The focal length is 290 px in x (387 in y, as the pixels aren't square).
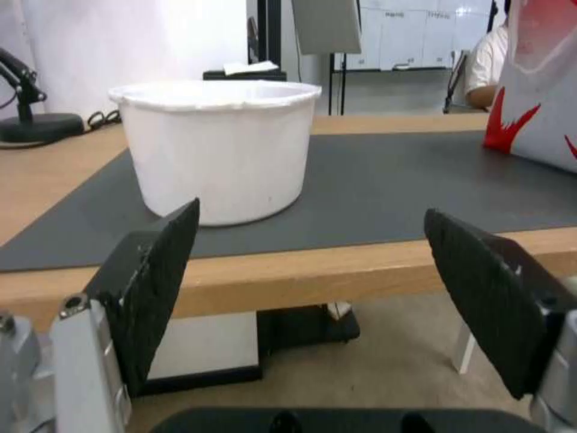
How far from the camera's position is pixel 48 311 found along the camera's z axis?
22.6 centimetres

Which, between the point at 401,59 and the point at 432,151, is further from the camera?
the point at 401,59

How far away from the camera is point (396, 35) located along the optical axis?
283.2 cm

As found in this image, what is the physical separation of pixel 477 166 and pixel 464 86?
1944 mm

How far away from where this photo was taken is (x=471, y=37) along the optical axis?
9.636 ft

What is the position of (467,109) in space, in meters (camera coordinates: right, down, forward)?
(1.253, -0.566, 2.016)

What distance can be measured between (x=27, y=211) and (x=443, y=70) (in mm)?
3574

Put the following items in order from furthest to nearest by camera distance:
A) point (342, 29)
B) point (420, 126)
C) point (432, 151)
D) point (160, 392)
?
point (342, 29), point (160, 392), point (420, 126), point (432, 151)

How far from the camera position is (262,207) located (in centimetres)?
30.7

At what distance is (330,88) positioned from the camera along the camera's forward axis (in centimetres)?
273.5

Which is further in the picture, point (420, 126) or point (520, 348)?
point (420, 126)

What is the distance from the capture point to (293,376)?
1179mm

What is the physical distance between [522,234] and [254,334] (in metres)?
0.947

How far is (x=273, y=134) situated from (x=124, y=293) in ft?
0.701

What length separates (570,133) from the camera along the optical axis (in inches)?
16.16

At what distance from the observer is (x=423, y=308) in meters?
1.511

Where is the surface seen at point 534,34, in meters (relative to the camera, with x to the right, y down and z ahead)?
(0.351, -0.195, 0.409)

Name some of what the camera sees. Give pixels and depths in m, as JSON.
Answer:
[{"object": "white round bowl", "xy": [219, 150], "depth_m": 0.260}]
